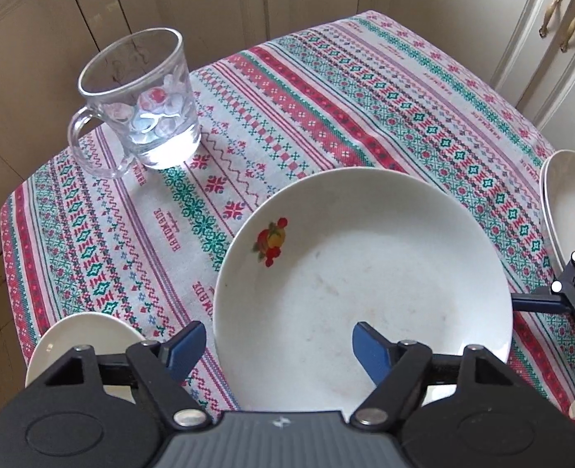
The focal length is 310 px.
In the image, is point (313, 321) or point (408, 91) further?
point (408, 91)

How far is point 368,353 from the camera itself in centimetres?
12.5

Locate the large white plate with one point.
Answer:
(367,274)

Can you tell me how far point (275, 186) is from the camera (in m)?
0.231

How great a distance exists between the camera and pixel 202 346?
5.19 inches

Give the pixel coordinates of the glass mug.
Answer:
(140, 104)

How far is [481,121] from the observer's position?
0.862 feet

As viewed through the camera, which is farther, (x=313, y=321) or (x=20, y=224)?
(x=20, y=224)

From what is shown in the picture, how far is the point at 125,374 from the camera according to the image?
0.284ft

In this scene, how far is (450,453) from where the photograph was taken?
0.039 m

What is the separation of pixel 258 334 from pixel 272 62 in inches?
10.78

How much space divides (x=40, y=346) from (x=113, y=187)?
15.1 cm

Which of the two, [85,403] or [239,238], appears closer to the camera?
[85,403]

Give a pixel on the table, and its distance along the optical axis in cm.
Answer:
(326,100), 27.0 cm

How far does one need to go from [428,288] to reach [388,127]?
0.147 meters

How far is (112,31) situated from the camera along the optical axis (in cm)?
52.2

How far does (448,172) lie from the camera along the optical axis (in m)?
0.235

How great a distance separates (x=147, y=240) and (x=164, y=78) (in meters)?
0.117

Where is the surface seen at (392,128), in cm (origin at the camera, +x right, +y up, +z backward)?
(9.4, 9.5, -25.6)

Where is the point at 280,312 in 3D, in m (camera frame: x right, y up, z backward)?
(-0.004, -0.049, -0.190)
